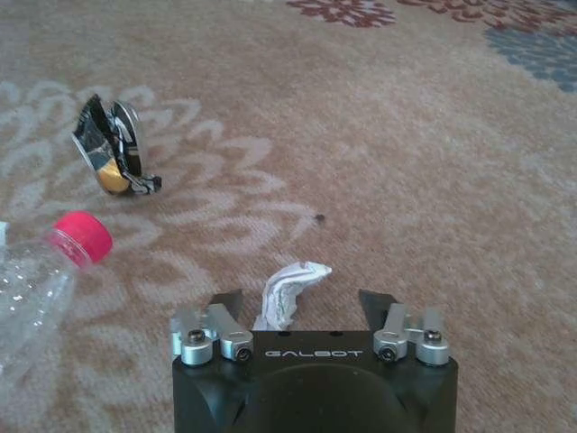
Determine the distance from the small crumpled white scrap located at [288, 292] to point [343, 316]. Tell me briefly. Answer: I get 3.8 cm.
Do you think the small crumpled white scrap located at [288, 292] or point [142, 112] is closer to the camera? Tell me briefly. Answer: The small crumpled white scrap located at [288, 292] is in front.
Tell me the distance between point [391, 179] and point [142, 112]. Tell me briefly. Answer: approx 25.1 cm
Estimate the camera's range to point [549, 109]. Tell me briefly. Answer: That's 46.3 cm.
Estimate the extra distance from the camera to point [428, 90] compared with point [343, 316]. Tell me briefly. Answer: 23.6 cm, approximately.
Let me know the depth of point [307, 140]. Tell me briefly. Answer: The depth is 35.1 cm.
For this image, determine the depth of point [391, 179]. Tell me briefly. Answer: Somewhere near 32.3 cm.
